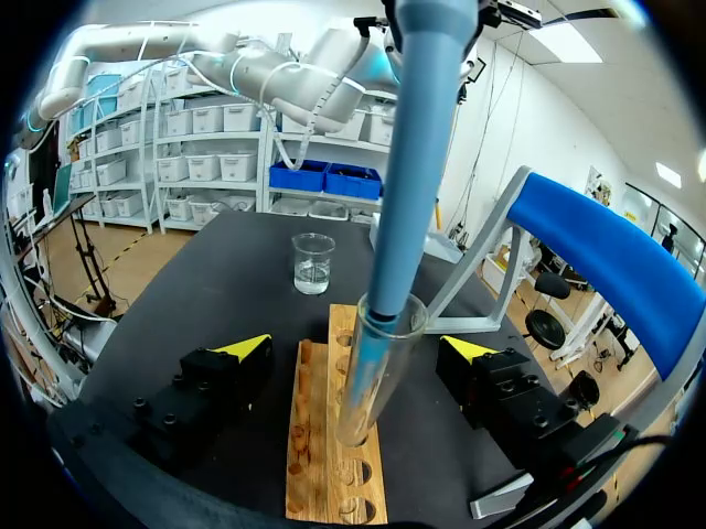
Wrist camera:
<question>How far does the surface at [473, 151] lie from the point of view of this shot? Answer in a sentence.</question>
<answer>The camera sees the surface at [473, 151] at a depth of 7 ft.</answer>
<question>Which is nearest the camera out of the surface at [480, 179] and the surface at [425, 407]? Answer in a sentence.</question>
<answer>Comparing the surface at [480, 179] and the surface at [425, 407], the smaller distance from the camera belongs to the surface at [425, 407].</answer>
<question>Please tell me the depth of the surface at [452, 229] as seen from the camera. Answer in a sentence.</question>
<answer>The camera is separated from the surface at [452, 229] by 8 ft.</answer>
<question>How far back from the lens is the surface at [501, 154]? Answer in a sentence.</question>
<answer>The surface at [501, 154] appears at a camera distance of 7 ft.</answer>
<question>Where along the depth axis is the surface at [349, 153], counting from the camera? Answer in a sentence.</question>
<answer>The surface at [349, 153] lies at roughly 7 ft from the camera.</answer>
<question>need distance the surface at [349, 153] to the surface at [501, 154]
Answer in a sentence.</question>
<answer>The surface at [349, 153] and the surface at [501, 154] are 6 ft apart.</answer>
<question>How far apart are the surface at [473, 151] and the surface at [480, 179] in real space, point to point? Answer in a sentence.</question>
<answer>The actual distance between the surface at [473, 151] and the surface at [480, 179] is close to 1 ft.</answer>
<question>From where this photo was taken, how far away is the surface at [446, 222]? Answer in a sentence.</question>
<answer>From the look of it, the surface at [446, 222] is 8 ft from the camera.</answer>
